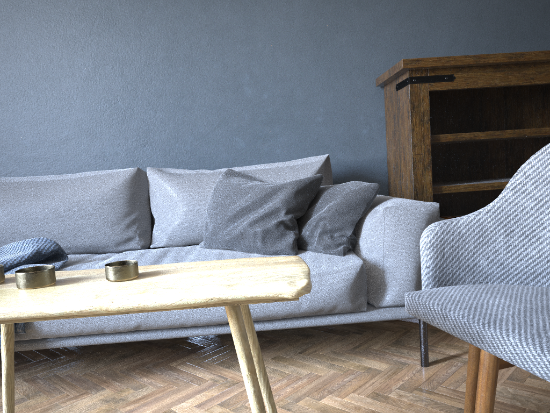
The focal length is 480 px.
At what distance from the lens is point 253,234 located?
71.6 inches

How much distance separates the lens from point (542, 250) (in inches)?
47.0

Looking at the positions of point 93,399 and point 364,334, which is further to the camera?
point 364,334

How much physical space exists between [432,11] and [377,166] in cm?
85

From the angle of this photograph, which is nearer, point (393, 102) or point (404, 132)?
point (404, 132)

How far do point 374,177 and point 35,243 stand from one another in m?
1.65

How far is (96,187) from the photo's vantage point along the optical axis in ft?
7.00

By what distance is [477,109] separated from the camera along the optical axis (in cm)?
249

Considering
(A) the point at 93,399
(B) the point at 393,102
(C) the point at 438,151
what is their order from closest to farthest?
(A) the point at 93,399 → (B) the point at 393,102 → (C) the point at 438,151

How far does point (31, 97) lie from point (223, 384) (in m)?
1.76

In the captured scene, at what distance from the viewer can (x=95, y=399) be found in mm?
1629

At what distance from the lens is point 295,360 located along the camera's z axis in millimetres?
1845

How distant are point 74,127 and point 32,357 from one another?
1.14m

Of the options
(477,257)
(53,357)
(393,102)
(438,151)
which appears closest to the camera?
(477,257)

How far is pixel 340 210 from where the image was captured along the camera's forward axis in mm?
1776

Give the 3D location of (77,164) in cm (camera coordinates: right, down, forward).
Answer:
(-102, -26, 247)

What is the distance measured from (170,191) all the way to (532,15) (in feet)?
6.81

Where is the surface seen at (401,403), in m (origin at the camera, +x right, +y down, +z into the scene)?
(0.39, 0.58, 1.46)

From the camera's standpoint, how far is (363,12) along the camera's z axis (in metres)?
2.46

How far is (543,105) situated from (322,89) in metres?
1.17

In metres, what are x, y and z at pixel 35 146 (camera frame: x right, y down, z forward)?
(-1.23, -0.35, 2.45)

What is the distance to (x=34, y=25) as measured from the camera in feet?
7.86

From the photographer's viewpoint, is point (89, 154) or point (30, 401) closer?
point (30, 401)
